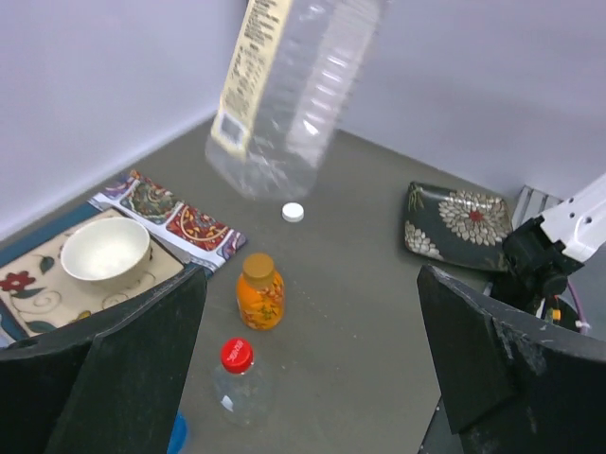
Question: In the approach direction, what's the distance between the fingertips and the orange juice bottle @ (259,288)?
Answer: 6.3 inches along the approach axis.

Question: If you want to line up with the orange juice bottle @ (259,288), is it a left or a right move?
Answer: Easy: left.

